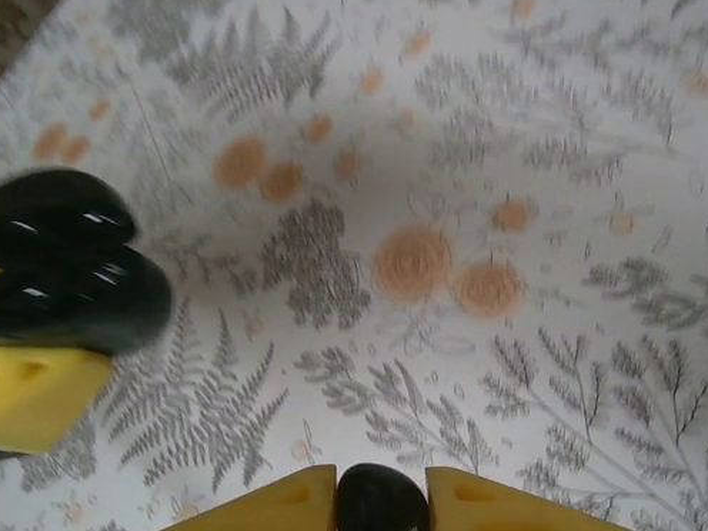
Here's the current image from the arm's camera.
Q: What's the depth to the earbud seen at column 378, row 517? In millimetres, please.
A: 81 mm
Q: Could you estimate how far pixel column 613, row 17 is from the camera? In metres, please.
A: 0.28 m
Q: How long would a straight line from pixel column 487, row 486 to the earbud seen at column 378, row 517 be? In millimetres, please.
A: 17 mm
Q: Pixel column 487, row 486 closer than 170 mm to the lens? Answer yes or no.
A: Yes
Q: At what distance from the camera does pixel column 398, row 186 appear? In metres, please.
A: 0.30 m
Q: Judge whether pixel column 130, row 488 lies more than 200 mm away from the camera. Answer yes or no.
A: Yes
